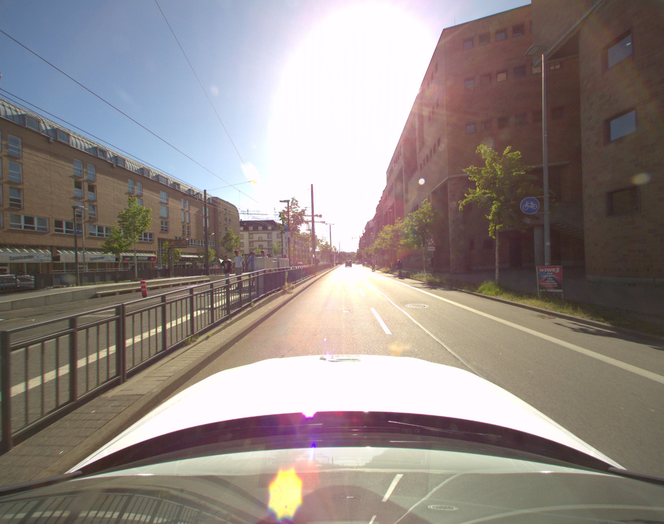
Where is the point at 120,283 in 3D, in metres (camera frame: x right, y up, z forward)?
(-27.04, -2.78, 31.04)

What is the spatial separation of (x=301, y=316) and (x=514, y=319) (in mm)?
5664

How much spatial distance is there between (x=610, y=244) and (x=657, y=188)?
260 centimetres

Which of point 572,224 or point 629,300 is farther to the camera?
point 572,224

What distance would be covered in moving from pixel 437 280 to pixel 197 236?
57384 millimetres

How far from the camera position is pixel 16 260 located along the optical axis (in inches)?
1029

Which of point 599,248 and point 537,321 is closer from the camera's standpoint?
point 537,321

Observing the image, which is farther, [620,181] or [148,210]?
[148,210]

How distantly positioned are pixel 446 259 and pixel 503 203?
15903mm

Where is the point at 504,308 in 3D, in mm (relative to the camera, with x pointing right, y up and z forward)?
(5467, -1542, 8073)

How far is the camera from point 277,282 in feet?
33.6

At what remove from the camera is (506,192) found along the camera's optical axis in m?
9.99

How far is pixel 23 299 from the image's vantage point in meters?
9.64

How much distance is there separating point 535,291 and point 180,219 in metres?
60.0

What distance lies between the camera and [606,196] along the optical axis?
45.7 feet

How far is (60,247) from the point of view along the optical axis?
3110 centimetres

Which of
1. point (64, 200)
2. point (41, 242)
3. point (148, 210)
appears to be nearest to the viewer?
point (148, 210)

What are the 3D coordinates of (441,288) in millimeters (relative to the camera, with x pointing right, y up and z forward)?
(5940, -1562, 14161)

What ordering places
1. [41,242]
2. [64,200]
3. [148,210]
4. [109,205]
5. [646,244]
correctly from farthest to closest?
[109,205]
[64,200]
[41,242]
[148,210]
[646,244]

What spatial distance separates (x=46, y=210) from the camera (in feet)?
95.9

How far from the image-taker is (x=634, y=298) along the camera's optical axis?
8207 mm

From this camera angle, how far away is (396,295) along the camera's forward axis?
1125cm

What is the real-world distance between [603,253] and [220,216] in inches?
2835
